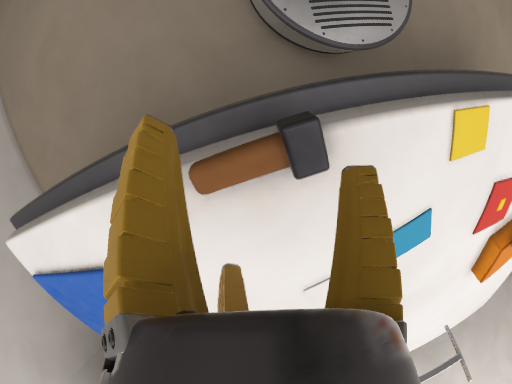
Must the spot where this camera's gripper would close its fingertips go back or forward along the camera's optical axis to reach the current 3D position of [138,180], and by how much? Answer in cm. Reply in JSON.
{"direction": "back", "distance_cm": 7.4}

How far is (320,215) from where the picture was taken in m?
0.217

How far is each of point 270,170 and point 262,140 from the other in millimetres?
24

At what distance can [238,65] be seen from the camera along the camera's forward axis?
74.0cm

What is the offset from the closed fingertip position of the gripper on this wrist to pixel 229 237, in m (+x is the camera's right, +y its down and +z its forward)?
(-0.024, 0.043, 0.091)

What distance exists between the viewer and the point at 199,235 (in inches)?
8.82

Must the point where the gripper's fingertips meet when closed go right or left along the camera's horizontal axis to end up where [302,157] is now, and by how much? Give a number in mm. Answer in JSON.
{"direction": "right", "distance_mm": 38}

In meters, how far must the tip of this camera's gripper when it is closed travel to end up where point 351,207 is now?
0.065

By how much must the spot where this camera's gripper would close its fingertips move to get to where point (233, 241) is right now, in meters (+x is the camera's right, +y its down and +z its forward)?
(-0.020, 0.048, 0.095)

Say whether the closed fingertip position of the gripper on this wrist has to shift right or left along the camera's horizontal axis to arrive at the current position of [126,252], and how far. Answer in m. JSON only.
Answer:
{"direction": "left", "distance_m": 0.026}

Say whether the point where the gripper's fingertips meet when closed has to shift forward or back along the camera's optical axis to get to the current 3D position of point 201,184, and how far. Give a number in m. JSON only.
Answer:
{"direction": "forward", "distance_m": 0.032}

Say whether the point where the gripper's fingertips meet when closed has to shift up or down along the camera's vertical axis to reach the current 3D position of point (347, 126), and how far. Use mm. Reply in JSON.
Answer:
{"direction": "up", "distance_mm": 62}

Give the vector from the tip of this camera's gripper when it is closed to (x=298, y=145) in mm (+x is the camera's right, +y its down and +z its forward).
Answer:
(34, -38, 12)

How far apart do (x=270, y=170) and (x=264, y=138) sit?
2.5cm

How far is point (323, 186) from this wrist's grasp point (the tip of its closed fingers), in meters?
0.094

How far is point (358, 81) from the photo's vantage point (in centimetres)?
19.2

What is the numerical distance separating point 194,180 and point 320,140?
3.96 inches

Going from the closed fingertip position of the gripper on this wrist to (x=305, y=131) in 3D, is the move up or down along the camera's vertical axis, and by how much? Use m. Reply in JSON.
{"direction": "up", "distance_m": 0.047}

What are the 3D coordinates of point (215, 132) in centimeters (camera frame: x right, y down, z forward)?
(-4.2, -6.2, 21.8)

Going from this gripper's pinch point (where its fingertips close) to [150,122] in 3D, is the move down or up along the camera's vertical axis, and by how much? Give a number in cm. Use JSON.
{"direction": "up", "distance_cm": 3.8}
